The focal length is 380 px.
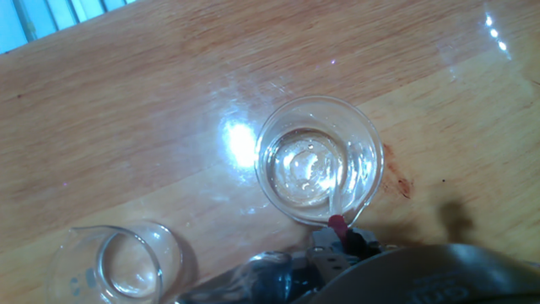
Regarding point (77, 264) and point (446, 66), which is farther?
point (446, 66)

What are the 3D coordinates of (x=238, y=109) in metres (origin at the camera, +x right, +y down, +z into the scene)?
(-0.033, -0.040, 0.339)

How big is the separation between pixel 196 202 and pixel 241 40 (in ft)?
0.491

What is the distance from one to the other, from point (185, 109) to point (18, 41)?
16.2cm

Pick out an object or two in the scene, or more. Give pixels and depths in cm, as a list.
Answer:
- dropper (336, 196): 33.1 cm
- dish (319, 159): 33.4 cm

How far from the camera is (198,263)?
1.075 ft

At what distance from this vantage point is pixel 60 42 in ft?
1.120

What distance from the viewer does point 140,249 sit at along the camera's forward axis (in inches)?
12.68

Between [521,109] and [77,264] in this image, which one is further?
[521,109]

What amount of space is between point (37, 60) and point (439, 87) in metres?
0.358

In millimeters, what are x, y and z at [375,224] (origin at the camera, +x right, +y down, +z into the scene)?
(87, 61, 333)

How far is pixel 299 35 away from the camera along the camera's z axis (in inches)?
13.58

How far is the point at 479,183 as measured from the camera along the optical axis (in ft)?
1.107

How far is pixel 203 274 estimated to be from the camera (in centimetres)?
32.8

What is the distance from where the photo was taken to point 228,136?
13.26 inches

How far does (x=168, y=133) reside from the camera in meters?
0.336

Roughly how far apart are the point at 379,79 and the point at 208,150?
16.5 cm
